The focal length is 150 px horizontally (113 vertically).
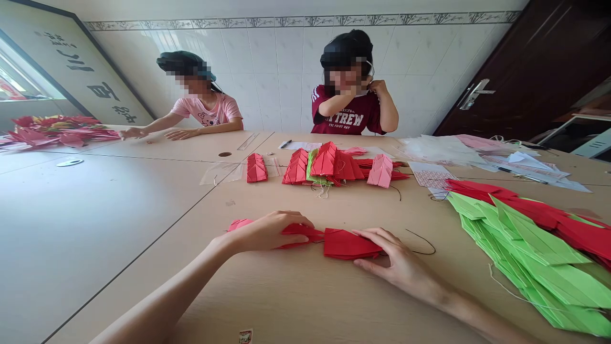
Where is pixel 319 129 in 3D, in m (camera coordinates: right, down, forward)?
(0.117, -0.366, 0.954)

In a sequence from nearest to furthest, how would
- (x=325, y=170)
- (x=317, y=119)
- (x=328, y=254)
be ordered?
(x=328, y=254), (x=325, y=170), (x=317, y=119)

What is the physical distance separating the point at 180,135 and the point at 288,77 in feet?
4.30

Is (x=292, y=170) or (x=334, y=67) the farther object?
(x=334, y=67)

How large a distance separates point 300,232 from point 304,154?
1.130 ft

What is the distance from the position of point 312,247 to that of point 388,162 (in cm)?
42.9

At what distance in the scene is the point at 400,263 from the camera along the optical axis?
0.676 ft

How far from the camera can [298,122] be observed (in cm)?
191.4

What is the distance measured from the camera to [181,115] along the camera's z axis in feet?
3.21

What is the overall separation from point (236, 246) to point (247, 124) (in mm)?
2182

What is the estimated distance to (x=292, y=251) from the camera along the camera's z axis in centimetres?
26.1

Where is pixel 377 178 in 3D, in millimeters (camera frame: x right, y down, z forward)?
(227, 21, 442)

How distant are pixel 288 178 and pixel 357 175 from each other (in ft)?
0.67

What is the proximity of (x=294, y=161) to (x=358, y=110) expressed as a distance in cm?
64.9

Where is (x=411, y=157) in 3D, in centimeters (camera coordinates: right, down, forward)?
(47.1, -8.6, 63.5)

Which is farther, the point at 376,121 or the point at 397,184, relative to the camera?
the point at 376,121

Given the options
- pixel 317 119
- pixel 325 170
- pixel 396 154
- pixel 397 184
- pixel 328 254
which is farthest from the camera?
pixel 317 119

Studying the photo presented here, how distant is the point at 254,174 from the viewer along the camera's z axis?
18.41 inches

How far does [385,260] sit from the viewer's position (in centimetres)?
24.3

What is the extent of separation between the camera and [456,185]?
435 mm

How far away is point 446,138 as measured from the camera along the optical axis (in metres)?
0.78

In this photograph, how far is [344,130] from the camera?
0.92 m

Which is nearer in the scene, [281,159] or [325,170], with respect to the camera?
[325,170]
